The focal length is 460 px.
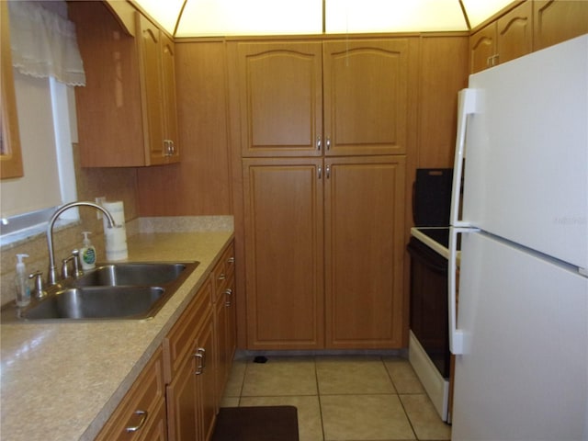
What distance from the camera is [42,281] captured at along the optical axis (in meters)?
1.70

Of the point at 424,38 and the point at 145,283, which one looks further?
the point at 424,38

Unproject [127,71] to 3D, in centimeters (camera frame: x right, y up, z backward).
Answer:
(-79, 71, -217)

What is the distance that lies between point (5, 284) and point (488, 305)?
1656 mm

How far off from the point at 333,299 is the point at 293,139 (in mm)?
1080

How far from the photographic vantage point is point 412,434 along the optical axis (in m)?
2.31

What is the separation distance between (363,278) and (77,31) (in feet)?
6.99

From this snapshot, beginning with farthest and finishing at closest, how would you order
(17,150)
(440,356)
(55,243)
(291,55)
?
(291,55) > (440,356) > (55,243) > (17,150)

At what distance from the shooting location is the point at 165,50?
2629 millimetres

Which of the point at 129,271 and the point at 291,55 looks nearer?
the point at 129,271

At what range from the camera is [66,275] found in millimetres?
1868

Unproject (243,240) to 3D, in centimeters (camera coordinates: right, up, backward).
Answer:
(-33, -13, -300)

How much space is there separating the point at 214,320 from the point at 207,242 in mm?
567

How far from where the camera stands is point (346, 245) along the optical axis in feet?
9.80

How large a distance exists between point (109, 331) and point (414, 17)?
8.48ft

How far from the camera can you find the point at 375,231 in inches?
117

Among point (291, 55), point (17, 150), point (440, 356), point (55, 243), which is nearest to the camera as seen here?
point (17, 150)

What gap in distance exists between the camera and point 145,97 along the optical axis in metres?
2.23

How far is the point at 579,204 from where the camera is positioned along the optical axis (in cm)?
105

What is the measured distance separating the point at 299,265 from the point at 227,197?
2.13ft

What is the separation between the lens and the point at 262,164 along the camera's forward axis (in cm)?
292

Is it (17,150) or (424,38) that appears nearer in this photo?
(17,150)

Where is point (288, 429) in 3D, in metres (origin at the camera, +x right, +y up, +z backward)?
(-0.03, -1.08, -2.37)
